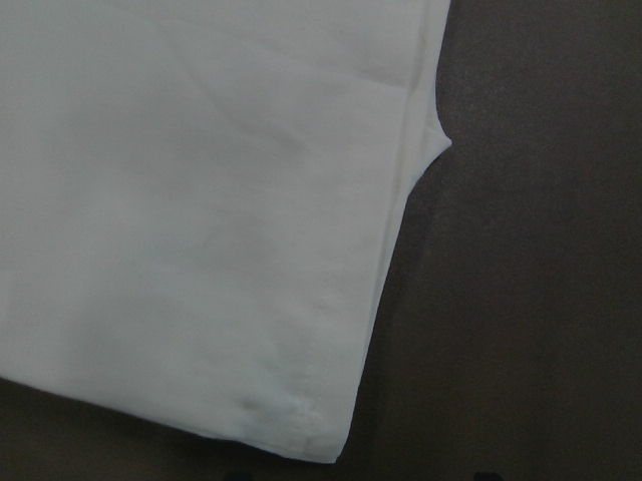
1. What's the range from the camera to the spot at column 110, row 447?
a. 103 mm
b. 159 mm
b.
2. How far away does the spot at column 532, row 337 sit from the point where this was shot?
a. 195 mm
b. 60 mm
c. 33 mm
d. 108 mm
a.
3. Less than 100 mm between the lens and the spot at column 117, row 53?
a. No
b. Yes
a.
4. Find the depth of the spot at column 126, row 43.
a. 127 mm
b. 195 mm
b.
5. Estimate, in the real 3D scene, the distance from the spot at column 532, row 337 to the spot at column 126, row 43.
a. 210 mm
b. 24 mm
c. 49 mm
d. 101 mm
a.
6. Which object lies further away from the lens, the spot at column 610, row 352 or the spot at column 323, row 432?
a. the spot at column 610, row 352
b. the spot at column 323, row 432
a.
7. Depth of the spot at column 60, row 203 from the viewer?
a. 173 mm
b. 340 mm
a.
